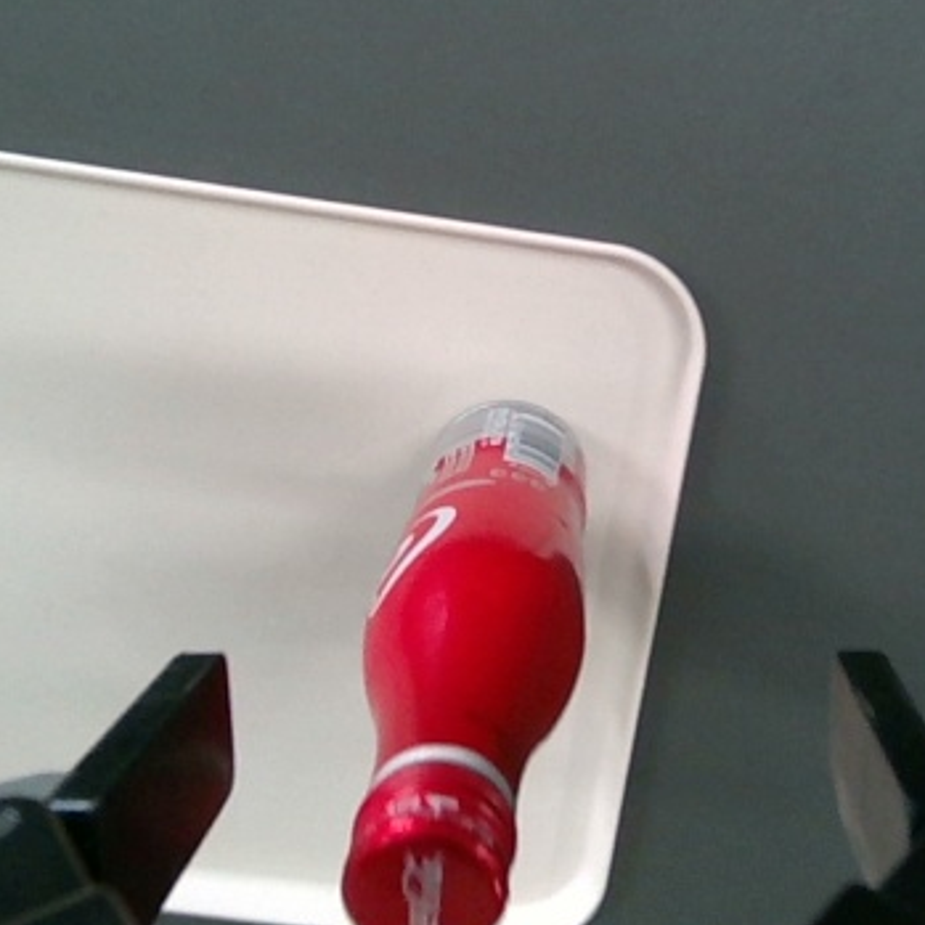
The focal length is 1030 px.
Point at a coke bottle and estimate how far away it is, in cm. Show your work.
Position in the image: (481, 663)
Endpoints: (363, 670), (572, 688)
Size in the image = √((572 - 363)² + (688 - 670)²) = 210 px
Physical size ≈ 4.1 cm
Distance = focal length · physical size / size in the image = 1030 · 4.1 / 210 = 20.1 cm
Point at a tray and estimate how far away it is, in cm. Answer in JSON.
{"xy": [67, 534], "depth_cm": 32.6}
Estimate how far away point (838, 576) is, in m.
0.336
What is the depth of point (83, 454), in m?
0.321
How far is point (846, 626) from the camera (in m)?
0.340
